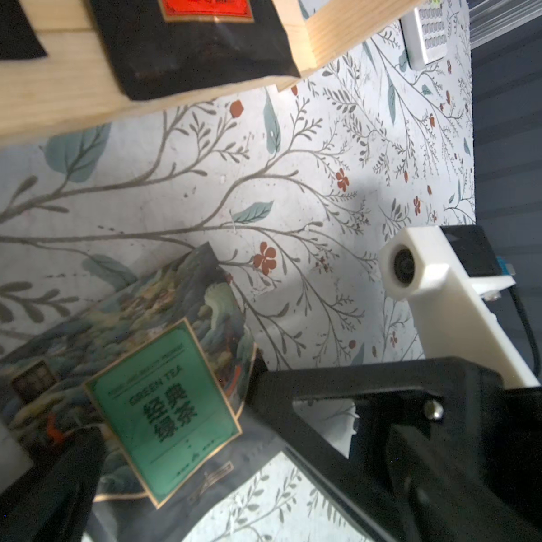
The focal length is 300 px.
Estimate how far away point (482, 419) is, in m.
0.098
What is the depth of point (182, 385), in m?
0.114
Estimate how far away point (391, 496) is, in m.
0.095
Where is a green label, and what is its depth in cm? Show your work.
Pixel: (158, 396)
Edge pixels: (135, 352), (201, 463)
Span in pixels = √((201 - 135)² + (463 - 352)²) = 129 px
True span ≈ 4.8 cm
Depth = focal length × true span / span in pixels = 300 × 4.8 / 129 = 11.2 cm
